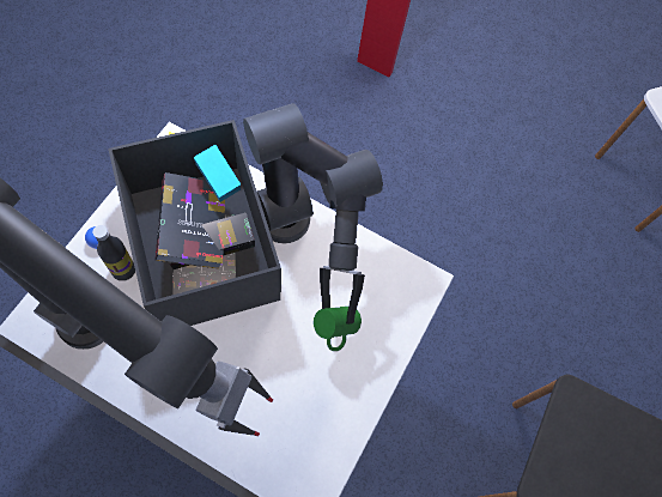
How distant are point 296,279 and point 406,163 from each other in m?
1.370

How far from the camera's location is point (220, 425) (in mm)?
1135

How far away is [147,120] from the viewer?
2.826m

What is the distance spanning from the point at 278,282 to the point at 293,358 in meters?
0.204

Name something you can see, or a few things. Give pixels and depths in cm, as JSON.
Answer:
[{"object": "mug", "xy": [335, 325], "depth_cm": 142.0}, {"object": "book", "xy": [187, 220], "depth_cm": 147.1}, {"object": "bottle", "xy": [114, 254], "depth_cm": 144.9}, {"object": "block", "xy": [217, 173], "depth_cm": 146.0}]

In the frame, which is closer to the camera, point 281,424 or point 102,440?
point 281,424

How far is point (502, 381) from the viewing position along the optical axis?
248.5 centimetres

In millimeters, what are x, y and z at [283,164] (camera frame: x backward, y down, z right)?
(-1420, -187, -107)

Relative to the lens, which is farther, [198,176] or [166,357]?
[198,176]

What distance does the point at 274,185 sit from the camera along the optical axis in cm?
147.8

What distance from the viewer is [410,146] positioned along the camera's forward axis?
9.432 feet

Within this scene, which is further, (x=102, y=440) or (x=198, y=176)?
(x=102, y=440)

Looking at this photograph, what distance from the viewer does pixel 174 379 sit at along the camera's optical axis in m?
0.955

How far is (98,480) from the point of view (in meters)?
2.237

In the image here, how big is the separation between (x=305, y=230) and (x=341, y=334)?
323mm

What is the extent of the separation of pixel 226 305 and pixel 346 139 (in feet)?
5.024

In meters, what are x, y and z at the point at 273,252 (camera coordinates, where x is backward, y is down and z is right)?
(-1.406, 0.008, -0.127)

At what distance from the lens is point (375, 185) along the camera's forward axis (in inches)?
55.77
